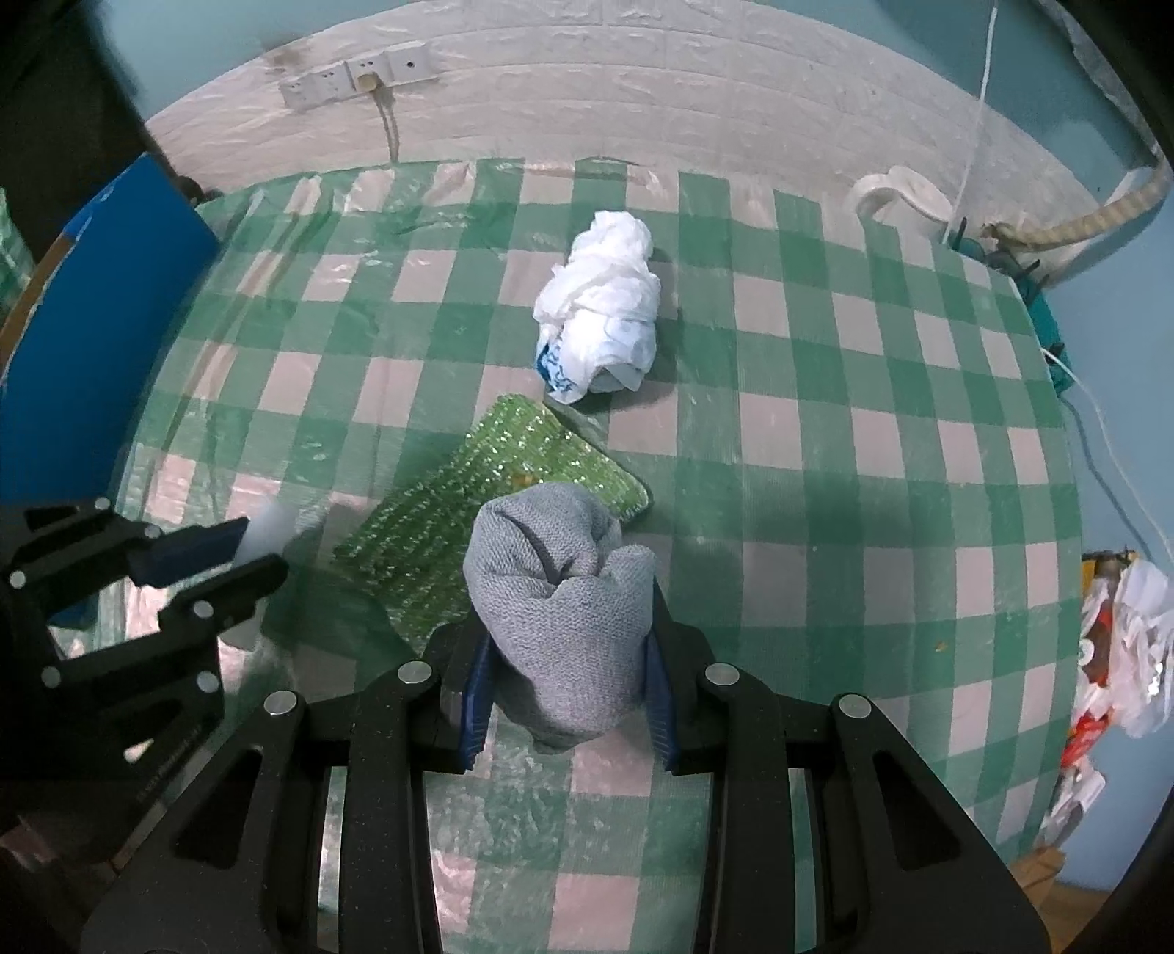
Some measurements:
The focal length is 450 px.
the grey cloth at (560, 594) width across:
0.03 metres
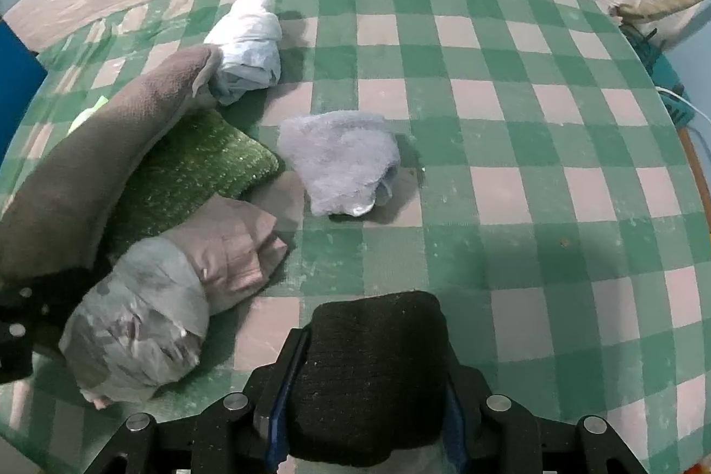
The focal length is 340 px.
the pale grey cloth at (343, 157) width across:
0.05 metres
